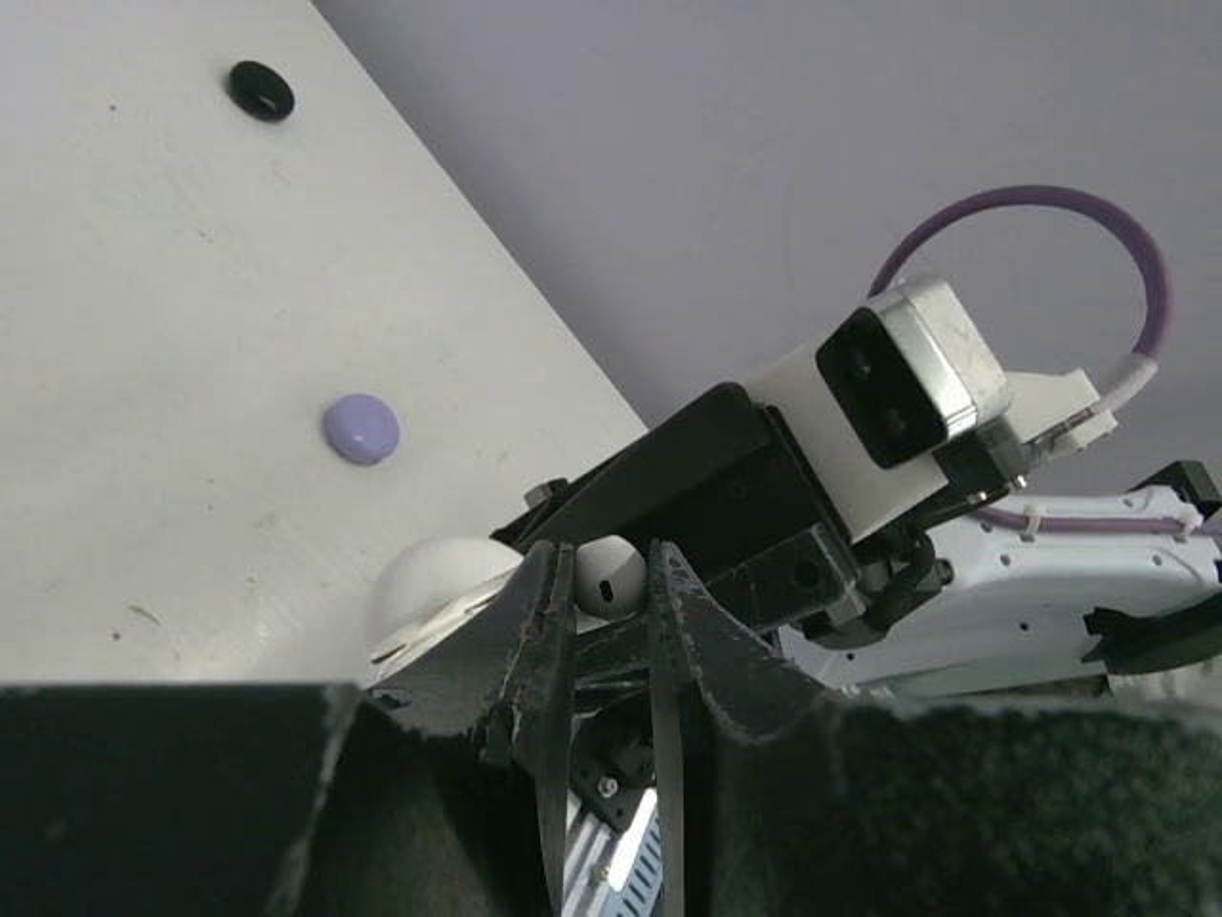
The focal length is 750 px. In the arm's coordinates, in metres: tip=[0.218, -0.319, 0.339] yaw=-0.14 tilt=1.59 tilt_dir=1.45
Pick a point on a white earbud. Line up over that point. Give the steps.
White earbud: at (608, 564)
Spot straight below the gripper: (612, 556)
Offset right in the picture ≈ -0.003 m
Offset up in the picture ≈ -0.005 m
Picture right, in the arm's axes = (cos(yaw), sin(yaw)) = (cos(-0.14), sin(-0.14)) = (0.990, -0.140)
Picture up, in the arm's axes = (-sin(yaw), cos(yaw)) = (0.140, 0.990)
Move = offset right * picture right + offset up * picture up = -0.003 * (0.990, -0.140) + (-0.005) * (0.140, 0.990) = (-0.004, -0.005) m
New position = tip + move = (0.218, -0.319) + (-0.004, -0.005) = (0.214, -0.324) m
Distance to move = sqrt((-0.004)^2 + (-0.005)^2) = 0.006 m
Lined up before the move (within 0.02 m)? 0.006 < 0.02, so yes
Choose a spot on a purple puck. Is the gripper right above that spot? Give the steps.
Purple puck: at (358, 425)
Spot straight below the gripper: (612, 556)
Offset right in the picture ≈ 0.033 m, after correcting for the viewing angle (in raw pixels, the point is left of the landing spot)
Offset up in the picture ≈ 0.262 m
Picture right, in the arm's axes = (cos(yaw), sin(yaw)) = (cos(-0.14), sin(-0.14)) = (0.990, -0.140)
Picture up, in the arm's axes = (-sin(yaw), cos(yaw)) = (0.140, 0.990)
Move = offset right * picture right + offset up * picture up = 0.033 * (0.990, -0.140) + 0.262 * (0.140, 0.990) = (0.069, 0.255) m
New position = tip + move = (0.218, -0.319) + (0.069, 0.255) = (0.287, -0.064) m
Distance to move = sqrt(0.069^2 + 0.255^2) = 0.264 m
Lined up (within 0.02 m)? 0.264 >= 0.02, so no
